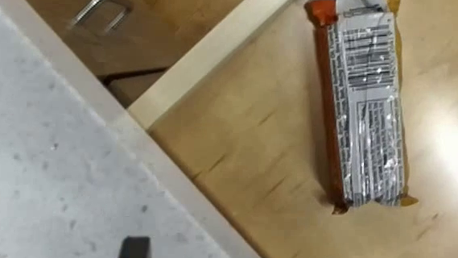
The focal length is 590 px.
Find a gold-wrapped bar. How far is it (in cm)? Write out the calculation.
Location: (367, 101)
Edges: (322, 104), (399, 93)
Size in the image = sqrt((399 - 322)^2 + (104 - 93)^2) = 78 px
True size: about 4.0 cm
Distance from the camera = focal length * true size / size in the image = 590 * 4.0 / 78 = 30.3 cm
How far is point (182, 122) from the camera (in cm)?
35.0
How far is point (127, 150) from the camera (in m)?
0.200
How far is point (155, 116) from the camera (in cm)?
26.1
